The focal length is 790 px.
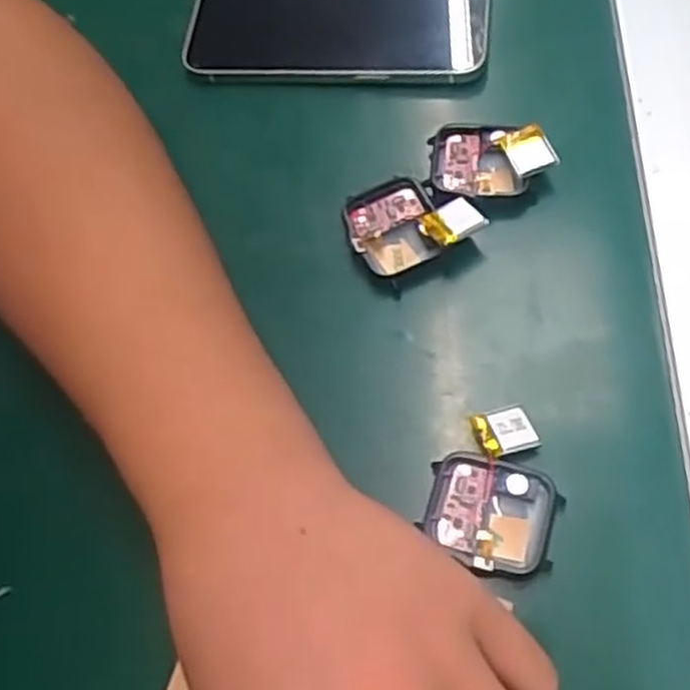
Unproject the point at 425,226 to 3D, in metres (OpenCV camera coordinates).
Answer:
(0.034, -0.050, 0.325)

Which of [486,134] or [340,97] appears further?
[340,97]

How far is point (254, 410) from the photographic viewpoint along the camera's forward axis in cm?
26.5

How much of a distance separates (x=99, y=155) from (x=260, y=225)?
0.072 meters

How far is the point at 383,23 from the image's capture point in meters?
0.368

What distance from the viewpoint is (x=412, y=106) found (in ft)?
1.200

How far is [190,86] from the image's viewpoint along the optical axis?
39.0 cm

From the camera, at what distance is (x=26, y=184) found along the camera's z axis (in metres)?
0.279

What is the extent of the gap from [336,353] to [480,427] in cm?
6.6

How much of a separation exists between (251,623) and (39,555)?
13.0cm

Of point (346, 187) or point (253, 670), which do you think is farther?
point (346, 187)

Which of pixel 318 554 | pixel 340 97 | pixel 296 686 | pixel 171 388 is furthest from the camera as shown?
pixel 340 97

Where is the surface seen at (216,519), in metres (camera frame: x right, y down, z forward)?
(-0.037, 0.051, 0.241)

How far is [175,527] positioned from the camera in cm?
24.5

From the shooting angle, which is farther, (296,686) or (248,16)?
(248,16)

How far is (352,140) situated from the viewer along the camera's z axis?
13.91 inches

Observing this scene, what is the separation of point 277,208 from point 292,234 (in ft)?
0.045

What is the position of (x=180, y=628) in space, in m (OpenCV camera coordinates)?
(-0.046, 0.080, 0.235)

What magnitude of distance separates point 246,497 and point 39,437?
0.116 meters

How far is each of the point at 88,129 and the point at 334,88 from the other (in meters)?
0.120

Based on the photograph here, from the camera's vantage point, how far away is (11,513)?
31.8cm

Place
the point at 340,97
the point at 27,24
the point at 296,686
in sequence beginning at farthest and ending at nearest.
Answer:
the point at 340,97 → the point at 27,24 → the point at 296,686

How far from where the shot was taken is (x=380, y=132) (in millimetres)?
355
